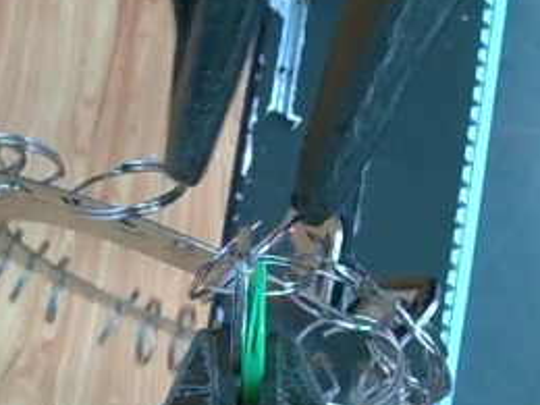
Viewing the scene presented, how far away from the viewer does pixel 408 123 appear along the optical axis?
468 millimetres

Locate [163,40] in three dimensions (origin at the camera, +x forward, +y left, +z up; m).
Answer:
(0.442, 0.052, 0.079)

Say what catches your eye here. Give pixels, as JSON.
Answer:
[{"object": "silver metal keyring", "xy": [129, 192]}]

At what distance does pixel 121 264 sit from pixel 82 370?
5.3 centimetres

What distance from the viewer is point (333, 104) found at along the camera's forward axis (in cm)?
15.0

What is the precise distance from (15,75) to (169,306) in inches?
5.13

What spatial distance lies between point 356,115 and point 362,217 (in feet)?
1.03

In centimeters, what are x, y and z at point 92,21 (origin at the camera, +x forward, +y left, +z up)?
(43.4, 8.5, 8.6)

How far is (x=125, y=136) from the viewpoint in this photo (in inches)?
17.03

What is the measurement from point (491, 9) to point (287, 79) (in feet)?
0.40

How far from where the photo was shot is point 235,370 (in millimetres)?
125

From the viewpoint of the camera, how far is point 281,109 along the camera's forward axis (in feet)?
1.49

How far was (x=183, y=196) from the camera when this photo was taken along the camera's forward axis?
432mm

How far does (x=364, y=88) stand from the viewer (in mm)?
142

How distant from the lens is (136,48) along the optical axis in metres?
0.44
